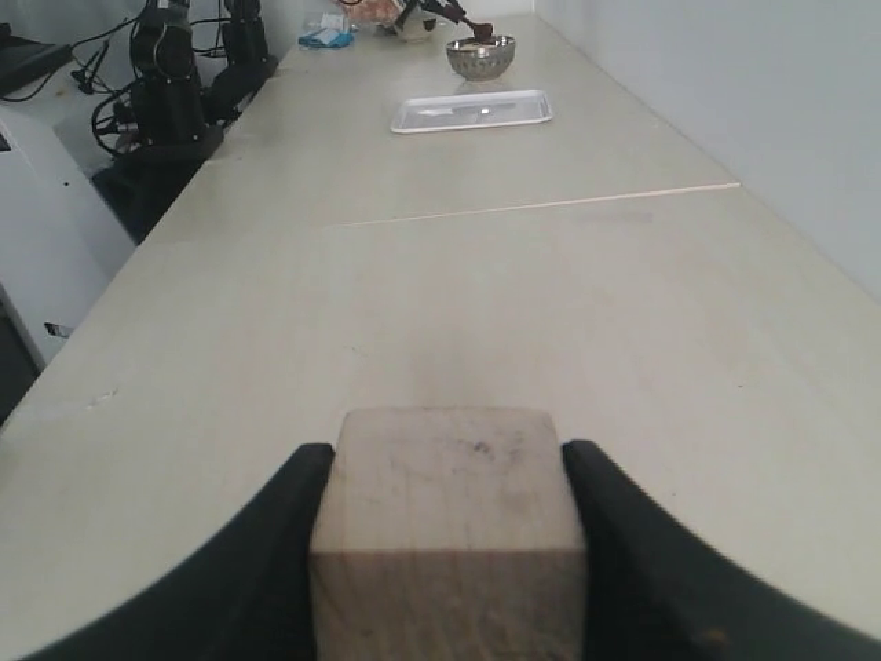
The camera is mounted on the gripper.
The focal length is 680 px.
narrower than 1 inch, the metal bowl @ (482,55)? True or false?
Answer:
False
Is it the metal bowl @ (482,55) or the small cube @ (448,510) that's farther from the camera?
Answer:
metal bowl
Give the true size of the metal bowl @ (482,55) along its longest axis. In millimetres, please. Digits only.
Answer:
126
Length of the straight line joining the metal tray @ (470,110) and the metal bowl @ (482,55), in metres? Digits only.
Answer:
0.208
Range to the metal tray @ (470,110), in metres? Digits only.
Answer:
1.155
